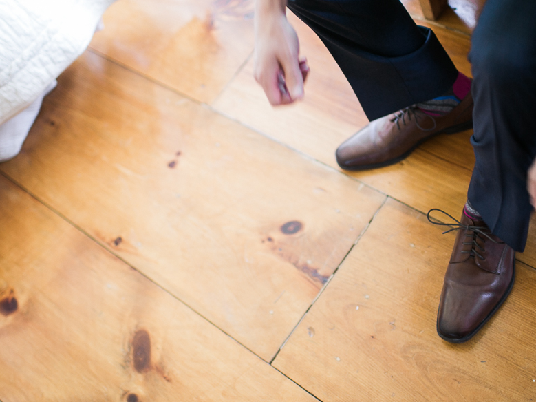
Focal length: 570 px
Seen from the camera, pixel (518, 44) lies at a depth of 65.2 cm.
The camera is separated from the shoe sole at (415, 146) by 104.0 cm.
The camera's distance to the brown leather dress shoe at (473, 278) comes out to 87.2 cm.
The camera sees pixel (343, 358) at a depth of 90.7 cm.
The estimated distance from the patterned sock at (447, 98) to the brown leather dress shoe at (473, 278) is 31.2 cm.
